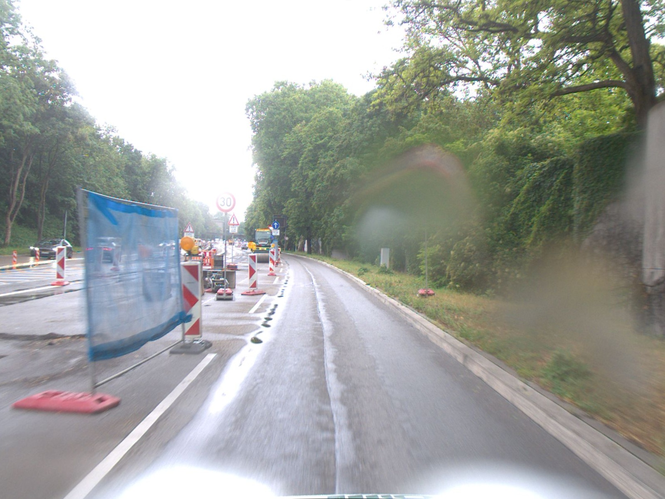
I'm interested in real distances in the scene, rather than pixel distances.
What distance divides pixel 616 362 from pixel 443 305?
7934mm

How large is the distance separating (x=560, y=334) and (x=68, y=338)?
26.3ft

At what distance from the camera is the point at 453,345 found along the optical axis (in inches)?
397

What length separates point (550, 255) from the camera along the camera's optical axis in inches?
805

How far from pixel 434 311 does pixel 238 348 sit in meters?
5.46

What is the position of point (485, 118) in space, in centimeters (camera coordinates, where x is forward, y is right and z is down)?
(4051, 929, -756)

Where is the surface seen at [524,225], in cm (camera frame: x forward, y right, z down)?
(2173, 627, -74)

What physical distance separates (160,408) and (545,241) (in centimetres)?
1627

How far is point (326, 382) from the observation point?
24.9 feet

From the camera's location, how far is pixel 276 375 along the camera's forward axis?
8.05 m

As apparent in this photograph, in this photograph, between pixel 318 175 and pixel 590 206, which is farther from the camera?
pixel 318 175

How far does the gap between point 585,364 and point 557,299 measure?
13.9 metres

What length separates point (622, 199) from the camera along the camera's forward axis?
1590cm

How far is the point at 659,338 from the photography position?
10977mm

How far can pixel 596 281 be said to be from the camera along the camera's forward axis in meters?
16.7

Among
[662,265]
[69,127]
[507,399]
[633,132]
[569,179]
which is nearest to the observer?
[507,399]

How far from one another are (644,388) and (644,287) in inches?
282

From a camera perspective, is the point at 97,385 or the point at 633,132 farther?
the point at 633,132

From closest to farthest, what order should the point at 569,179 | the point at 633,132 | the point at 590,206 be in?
the point at 633,132
the point at 590,206
the point at 569,179

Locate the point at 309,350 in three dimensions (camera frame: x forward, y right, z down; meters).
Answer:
(10.07, -0.34, 1.44)

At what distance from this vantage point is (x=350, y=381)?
25.6 ft

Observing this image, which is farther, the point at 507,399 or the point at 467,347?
the point at 467,347

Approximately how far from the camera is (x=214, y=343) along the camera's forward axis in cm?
1025
